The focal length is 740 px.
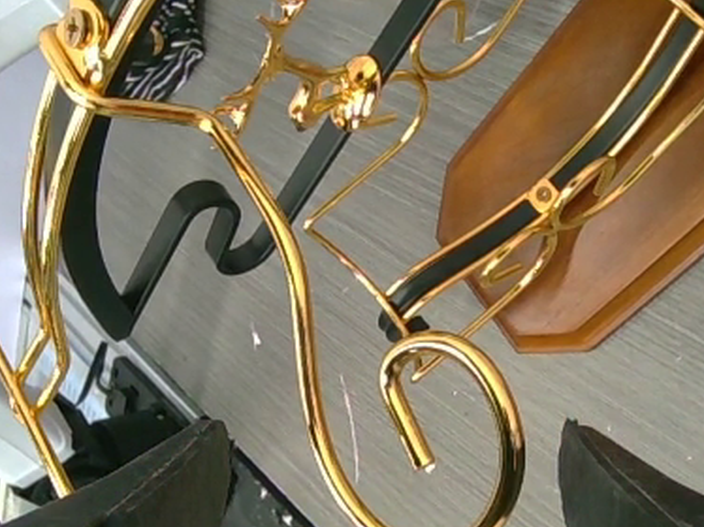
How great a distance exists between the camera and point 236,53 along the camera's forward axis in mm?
593

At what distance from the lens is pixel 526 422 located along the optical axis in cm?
42.5

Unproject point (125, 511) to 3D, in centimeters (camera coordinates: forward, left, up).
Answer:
(9.5, 3.0, -3.2)

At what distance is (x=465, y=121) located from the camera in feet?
1.466

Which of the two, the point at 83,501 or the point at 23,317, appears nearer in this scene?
the point at 83,501

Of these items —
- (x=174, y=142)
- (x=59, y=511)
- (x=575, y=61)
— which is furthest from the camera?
(x=174, y=142)

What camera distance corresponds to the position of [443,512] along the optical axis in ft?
1.553

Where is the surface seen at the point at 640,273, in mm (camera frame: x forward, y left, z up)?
(357, -143, -5)

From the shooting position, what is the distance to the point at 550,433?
41.4 centimetres

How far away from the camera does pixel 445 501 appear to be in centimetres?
47.2

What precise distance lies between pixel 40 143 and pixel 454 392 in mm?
330

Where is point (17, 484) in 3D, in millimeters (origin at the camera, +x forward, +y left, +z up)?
(551, 249, -165)

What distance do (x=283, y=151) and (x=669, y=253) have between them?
30.4 centimetres

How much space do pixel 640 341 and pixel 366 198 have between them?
21.0 cm

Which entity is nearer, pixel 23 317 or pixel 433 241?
pixel 433 241

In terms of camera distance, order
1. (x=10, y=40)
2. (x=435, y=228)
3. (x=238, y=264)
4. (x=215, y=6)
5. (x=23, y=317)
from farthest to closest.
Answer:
(x=23, y=317) → (x=215, y=6) → (x=435, y=228) → (x=10, y=40) → (x=238, y=264)

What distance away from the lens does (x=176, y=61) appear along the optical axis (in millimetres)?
631

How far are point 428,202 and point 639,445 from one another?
0.636 feet

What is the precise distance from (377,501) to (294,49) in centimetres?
32.7

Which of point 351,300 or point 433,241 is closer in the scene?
point 433,241

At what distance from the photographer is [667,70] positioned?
32.4 cm

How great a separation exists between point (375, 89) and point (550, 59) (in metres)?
0.195

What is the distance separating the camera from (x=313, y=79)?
210mm
